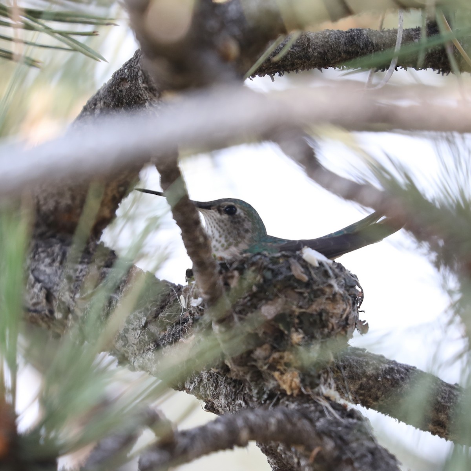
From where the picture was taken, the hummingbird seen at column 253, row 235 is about 208mm away.
